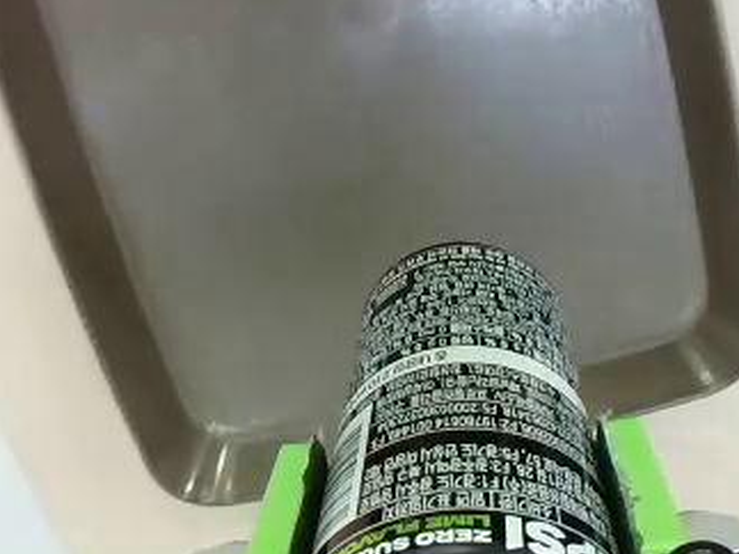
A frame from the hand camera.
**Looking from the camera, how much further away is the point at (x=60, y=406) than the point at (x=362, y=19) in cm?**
8.1cm

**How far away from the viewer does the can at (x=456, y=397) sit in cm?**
12.7cm

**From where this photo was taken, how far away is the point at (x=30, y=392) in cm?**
39.8cm

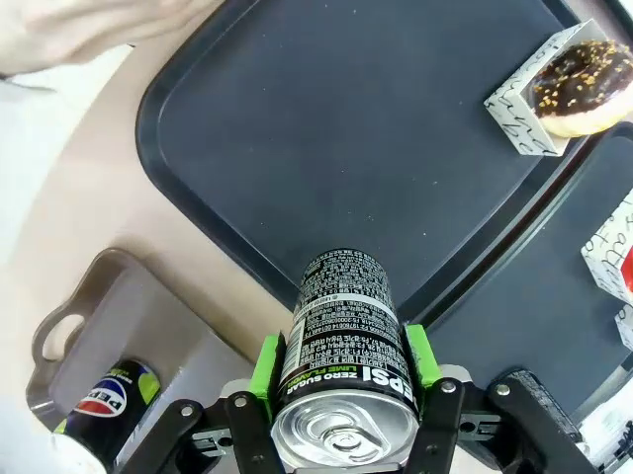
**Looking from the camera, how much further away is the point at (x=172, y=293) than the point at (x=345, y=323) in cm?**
14.6cm

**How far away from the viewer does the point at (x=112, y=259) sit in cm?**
24.8cm

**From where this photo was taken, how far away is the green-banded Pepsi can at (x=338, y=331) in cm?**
11.8cm

